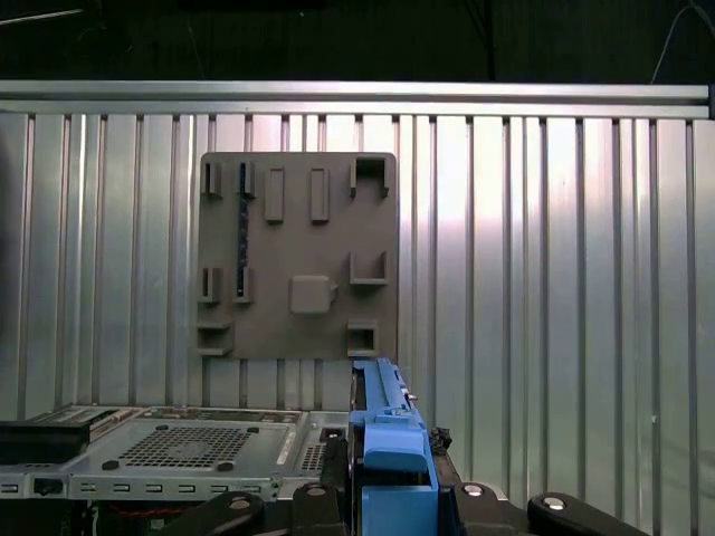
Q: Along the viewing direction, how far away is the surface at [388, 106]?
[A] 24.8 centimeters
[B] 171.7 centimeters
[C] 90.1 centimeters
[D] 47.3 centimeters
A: [D] 47.3 centimeters
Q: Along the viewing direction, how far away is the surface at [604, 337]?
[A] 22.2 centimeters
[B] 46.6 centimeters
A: [B] 46.6 centimeters
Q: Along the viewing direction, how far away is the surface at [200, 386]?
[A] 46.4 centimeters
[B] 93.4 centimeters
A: [A] 46.4 centimeters
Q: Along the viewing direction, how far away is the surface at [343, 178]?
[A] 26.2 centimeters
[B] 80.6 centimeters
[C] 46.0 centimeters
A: [C] 46.0 centimeters
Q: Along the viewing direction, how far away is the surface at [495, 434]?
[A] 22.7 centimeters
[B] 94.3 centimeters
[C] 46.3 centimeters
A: [C] 46.3 centimeters
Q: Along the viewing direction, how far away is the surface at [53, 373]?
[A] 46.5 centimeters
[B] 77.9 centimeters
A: [A] 46.5 centimeters
